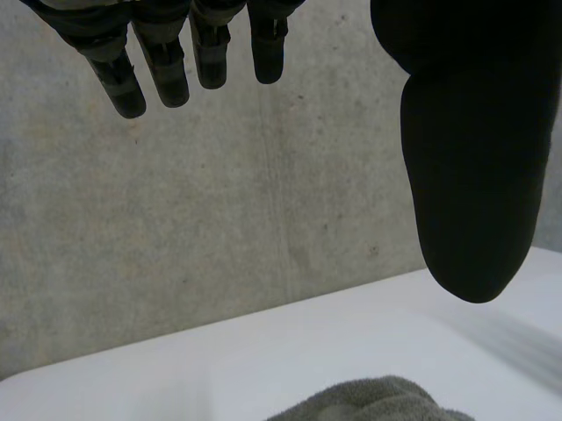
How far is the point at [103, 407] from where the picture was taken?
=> Its depth is about 48.6cm.
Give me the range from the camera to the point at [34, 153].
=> Depth: 57.3cm.
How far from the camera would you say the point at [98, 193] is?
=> Depth: 60.8cm.
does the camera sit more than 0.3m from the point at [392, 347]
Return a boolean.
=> true
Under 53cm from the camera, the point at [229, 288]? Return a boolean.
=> false
